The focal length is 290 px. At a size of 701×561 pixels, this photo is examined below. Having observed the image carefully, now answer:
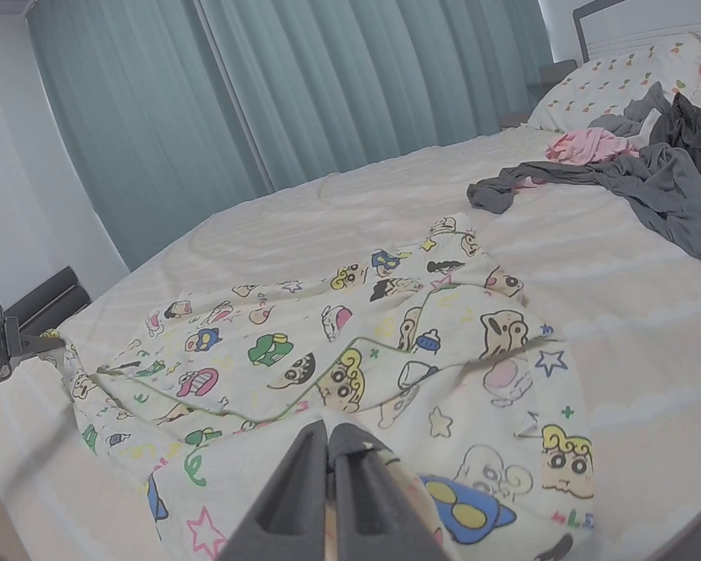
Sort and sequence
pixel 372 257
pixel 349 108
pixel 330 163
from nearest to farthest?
pixel 372 257 < pixel 349 108 < pixel 330 163

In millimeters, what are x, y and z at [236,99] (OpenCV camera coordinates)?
(-619, -1016, 1362)

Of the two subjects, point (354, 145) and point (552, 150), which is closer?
point (552, 150)

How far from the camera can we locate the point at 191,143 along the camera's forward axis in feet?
4.959

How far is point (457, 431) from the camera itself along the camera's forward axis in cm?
15.9

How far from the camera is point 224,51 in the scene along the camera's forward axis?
4.001ft

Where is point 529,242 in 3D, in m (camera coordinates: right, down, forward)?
(0.222, -0.046, 0.326)

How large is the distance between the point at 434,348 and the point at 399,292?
0.286 feet

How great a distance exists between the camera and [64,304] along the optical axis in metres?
1.500

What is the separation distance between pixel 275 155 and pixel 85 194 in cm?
176.2

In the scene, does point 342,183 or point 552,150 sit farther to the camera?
point 342,183

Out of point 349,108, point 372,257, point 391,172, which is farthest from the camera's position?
point 349,108

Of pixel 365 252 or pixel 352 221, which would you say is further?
pixel 352 221

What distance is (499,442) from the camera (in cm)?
14.4

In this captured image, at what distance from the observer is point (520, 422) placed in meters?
0.153

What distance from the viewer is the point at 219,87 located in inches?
52.42

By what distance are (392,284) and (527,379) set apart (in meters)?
0.157

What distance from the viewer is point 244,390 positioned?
251 mm

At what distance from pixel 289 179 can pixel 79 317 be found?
4.135ft

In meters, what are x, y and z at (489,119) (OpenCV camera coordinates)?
(0.757, -0.847, 1.346)

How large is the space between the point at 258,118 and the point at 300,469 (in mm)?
1723

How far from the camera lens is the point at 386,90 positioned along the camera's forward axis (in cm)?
129.0

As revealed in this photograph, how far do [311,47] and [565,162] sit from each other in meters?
1.361
